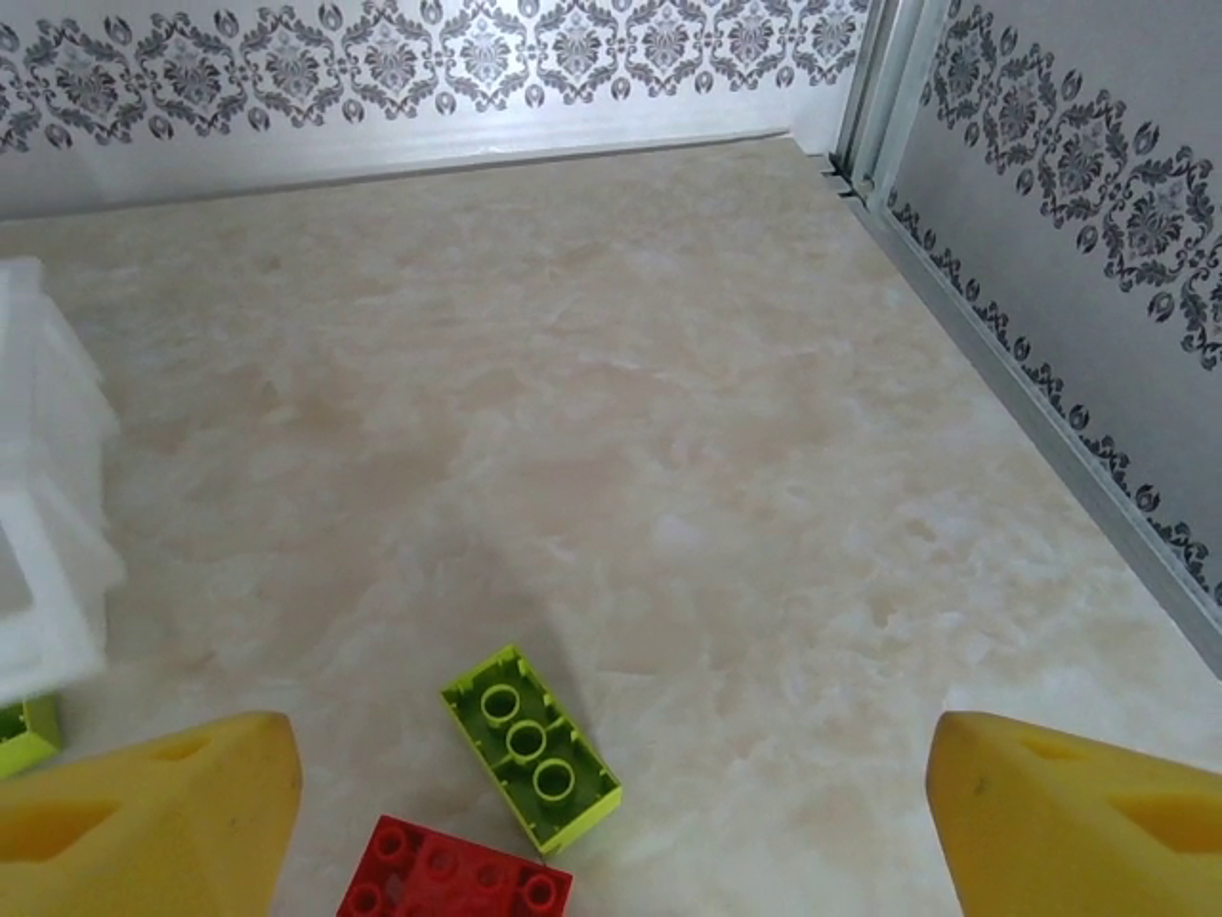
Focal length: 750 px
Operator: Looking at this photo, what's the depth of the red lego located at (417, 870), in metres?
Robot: 0.223 m
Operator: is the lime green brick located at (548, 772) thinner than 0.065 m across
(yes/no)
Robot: yes
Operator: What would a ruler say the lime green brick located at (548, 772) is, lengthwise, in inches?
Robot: 2.6 in
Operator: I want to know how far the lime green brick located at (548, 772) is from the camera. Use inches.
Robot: 9.7 in
